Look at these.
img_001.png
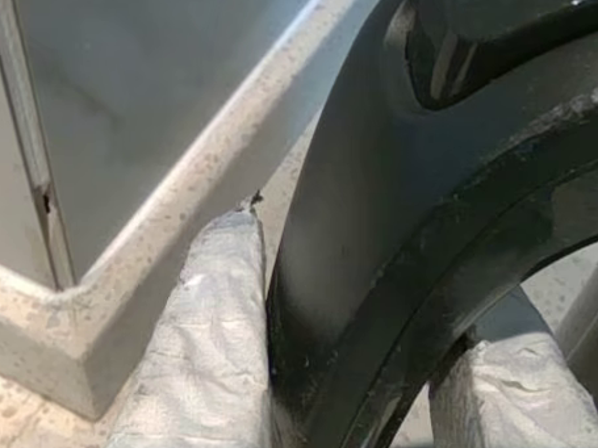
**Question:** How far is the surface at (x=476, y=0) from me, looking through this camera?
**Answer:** About 0.092 m

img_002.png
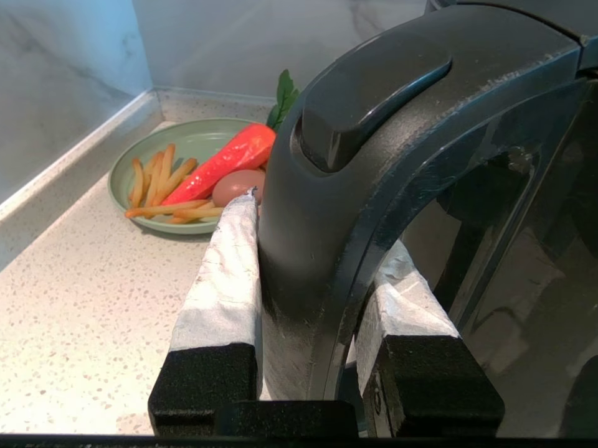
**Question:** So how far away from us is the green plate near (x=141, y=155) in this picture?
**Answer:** About 0.469 m

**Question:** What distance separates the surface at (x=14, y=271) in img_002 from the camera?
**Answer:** About 0.351 m

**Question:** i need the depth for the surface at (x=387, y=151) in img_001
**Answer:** About 0.096 m

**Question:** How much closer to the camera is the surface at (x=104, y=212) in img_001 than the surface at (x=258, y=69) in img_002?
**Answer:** 0.196 m

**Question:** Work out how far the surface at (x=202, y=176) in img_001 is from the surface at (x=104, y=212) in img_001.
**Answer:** About 0.048 m

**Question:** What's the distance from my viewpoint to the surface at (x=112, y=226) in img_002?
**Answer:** About 0.399 m

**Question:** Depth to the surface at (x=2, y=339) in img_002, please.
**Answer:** About 0.299 m

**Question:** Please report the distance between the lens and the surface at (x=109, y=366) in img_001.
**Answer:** About 0.270 m

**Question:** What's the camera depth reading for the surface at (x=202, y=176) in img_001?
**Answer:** About 0.301 m

